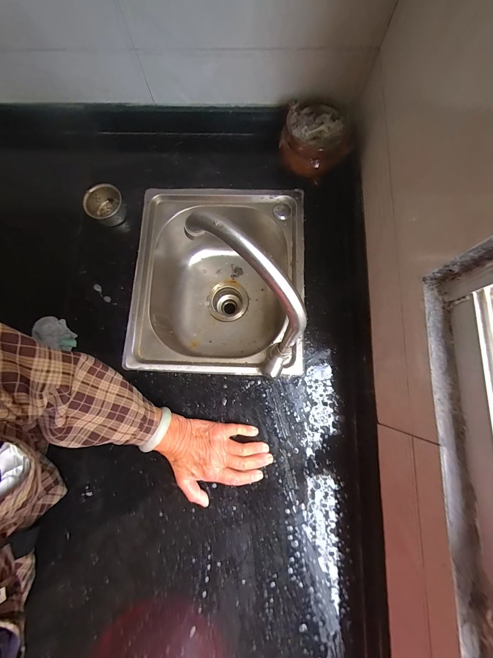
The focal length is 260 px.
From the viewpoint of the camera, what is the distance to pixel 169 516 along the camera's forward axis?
0.430 metres

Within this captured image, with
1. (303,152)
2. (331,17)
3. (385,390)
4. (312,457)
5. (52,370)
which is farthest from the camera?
(331,17)

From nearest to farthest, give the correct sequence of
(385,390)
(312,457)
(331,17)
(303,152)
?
(385,390)
(312,457)
(303,152)
(331,17)

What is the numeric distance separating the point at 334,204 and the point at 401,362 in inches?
12.89

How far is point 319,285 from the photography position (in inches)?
19.72

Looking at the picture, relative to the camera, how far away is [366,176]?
499mm

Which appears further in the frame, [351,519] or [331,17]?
[331,17]

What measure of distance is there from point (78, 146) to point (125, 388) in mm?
687

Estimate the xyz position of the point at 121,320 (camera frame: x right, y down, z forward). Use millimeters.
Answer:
(-240, -17, 499)

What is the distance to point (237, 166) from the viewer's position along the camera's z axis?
65.3cm

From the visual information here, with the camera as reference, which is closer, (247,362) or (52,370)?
(52,370)

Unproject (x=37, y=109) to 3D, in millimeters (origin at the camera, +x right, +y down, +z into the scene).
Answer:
(-487, -509, 601)

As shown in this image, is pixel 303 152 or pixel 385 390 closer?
pixel 385 390

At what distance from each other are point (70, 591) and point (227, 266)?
703 millimetres

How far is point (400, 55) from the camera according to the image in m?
0.455

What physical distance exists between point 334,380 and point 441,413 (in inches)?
7.95

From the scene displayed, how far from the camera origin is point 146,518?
0.432 meters

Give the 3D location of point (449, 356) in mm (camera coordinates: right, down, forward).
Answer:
(219, 30, 279)

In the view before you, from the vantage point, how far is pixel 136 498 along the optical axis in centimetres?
43.8

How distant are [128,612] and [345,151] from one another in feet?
2.810

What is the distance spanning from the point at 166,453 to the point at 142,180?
27.12 inches

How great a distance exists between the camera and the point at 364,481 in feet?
1.401

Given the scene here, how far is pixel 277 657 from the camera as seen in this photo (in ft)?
1.263
